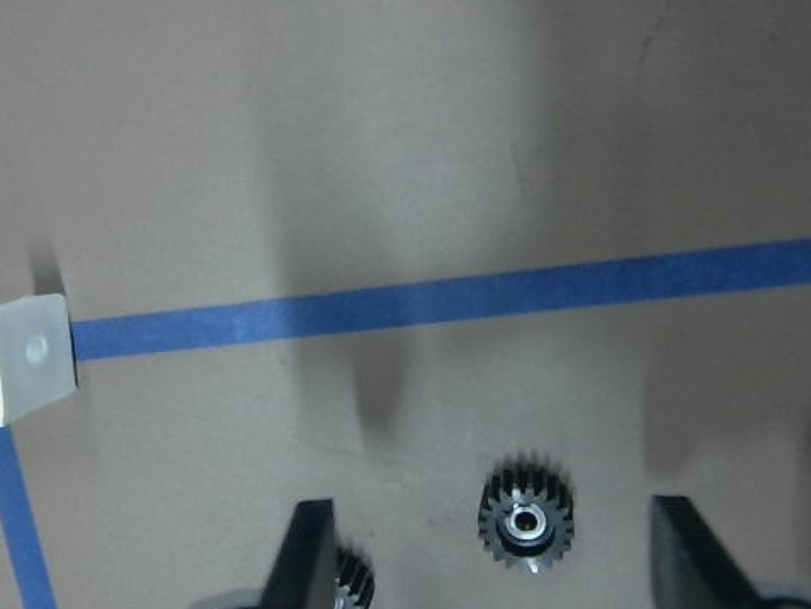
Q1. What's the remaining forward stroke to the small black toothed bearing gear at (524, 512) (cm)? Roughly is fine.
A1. 2 cm

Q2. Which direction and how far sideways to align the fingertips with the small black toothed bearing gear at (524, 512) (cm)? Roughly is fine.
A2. right 1 cm

